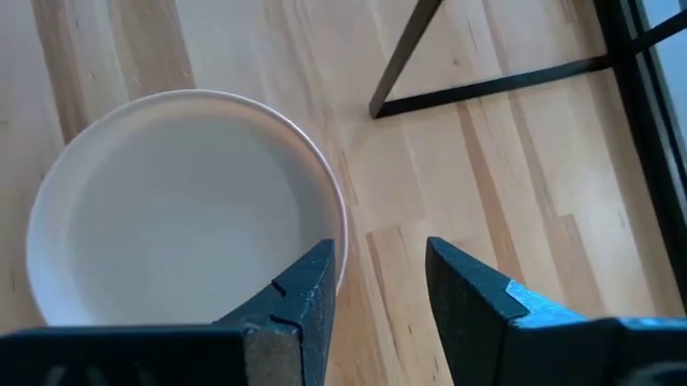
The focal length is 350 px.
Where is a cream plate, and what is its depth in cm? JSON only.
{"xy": [172, 214], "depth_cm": 22.9}
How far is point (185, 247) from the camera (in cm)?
22.9
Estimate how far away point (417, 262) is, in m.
0.249
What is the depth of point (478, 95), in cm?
26.4
